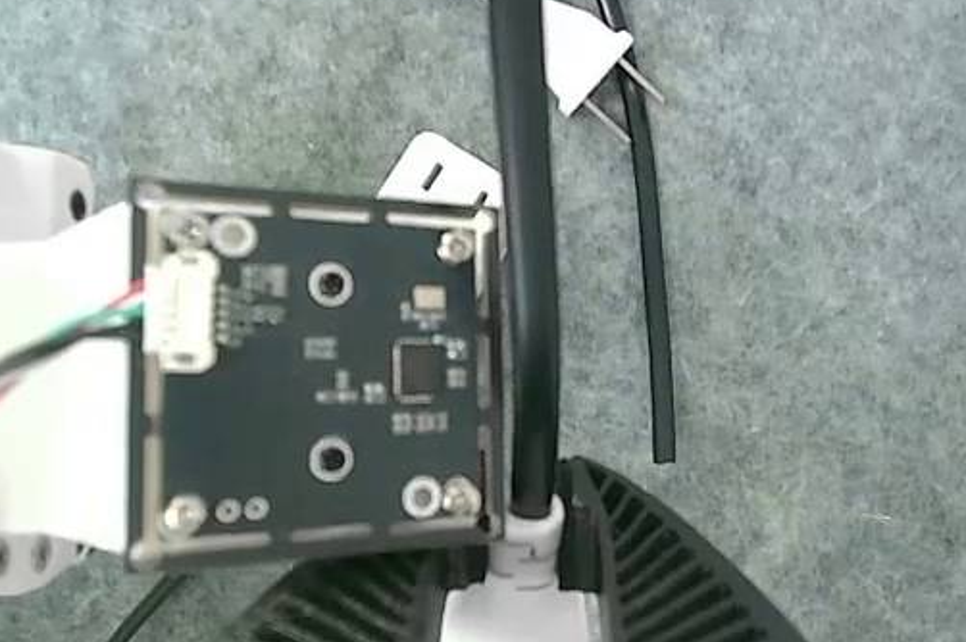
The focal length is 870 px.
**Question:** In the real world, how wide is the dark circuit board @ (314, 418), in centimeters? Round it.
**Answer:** About 4 cm.

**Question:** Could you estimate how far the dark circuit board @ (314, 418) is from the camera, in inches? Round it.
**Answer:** About 4 in.

